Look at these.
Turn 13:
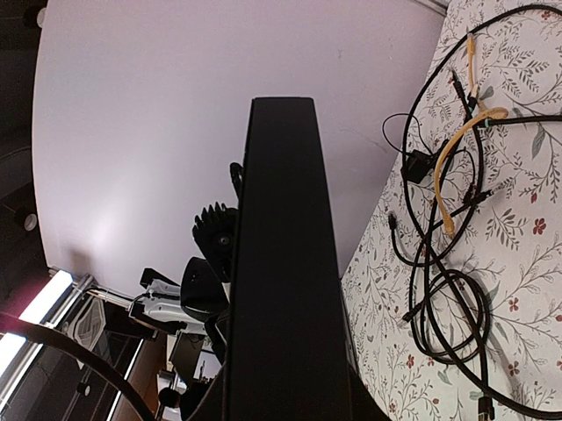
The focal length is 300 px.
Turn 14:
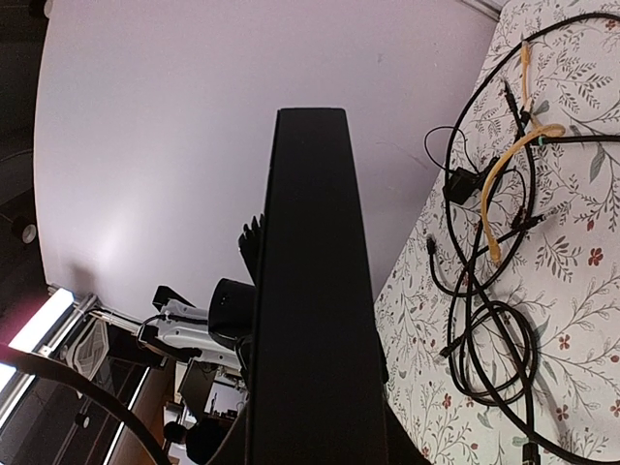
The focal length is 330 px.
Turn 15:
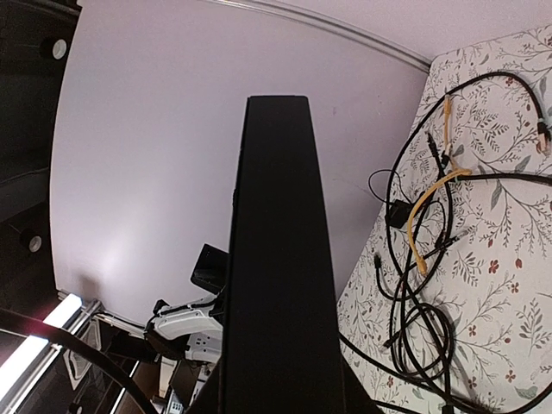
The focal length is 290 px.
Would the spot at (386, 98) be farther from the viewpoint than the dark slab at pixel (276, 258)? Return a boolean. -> true
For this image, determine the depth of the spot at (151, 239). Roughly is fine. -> approximately 78 centimeters
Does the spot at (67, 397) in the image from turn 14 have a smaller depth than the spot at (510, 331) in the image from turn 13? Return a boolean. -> false
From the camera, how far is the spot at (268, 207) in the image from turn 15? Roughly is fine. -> approximately 8 centimeters
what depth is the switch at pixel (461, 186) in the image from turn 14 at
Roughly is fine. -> approximately 45 centimeters
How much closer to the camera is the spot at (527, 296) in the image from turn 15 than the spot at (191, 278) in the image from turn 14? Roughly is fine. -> 57 centimeters
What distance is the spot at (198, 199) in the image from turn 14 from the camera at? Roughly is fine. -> approximately 68 centimeters
